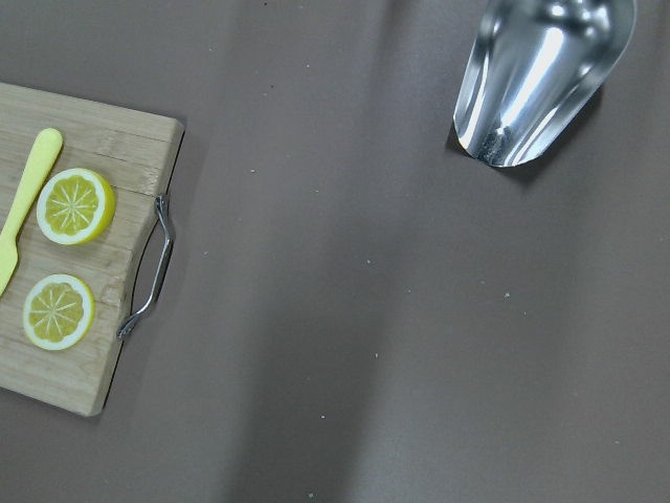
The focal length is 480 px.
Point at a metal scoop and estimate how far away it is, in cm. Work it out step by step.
Position in the image: (542, 55)
Edges: (471, 54), (592, 92)
Size in the image = sqrt((592 - 471)^2 + (92 - 54)^2) = 127 px
True size ≈ 8.7 cm
Depth = focal length * true size / size in the image = 480 * 8.7 / 127 = 32.9 cm
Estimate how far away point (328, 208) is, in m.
0.379
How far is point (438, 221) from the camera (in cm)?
36.6
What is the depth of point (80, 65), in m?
0.424
